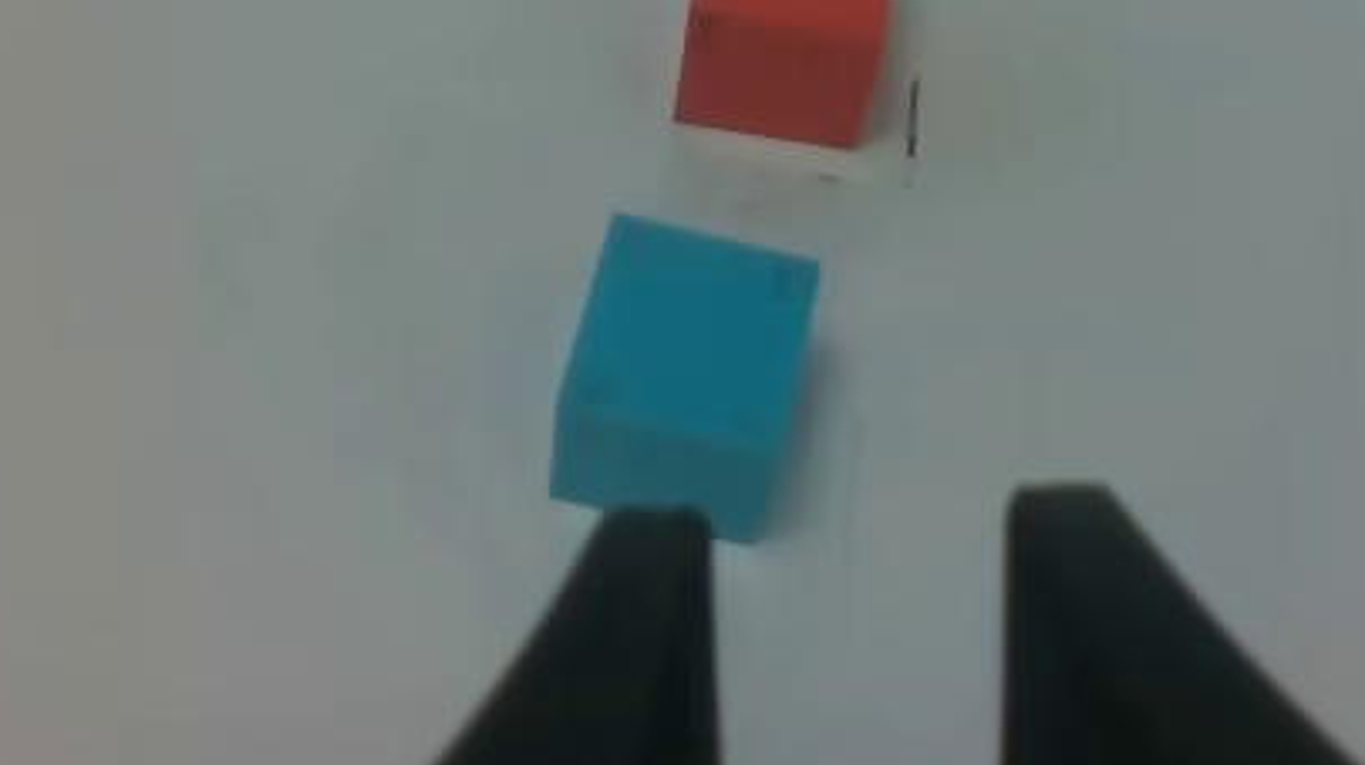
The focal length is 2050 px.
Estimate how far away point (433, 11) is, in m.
0.441
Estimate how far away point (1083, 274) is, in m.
0.423
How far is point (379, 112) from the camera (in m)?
0.423
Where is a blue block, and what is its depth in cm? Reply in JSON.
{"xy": [692, 335], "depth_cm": 36.4}
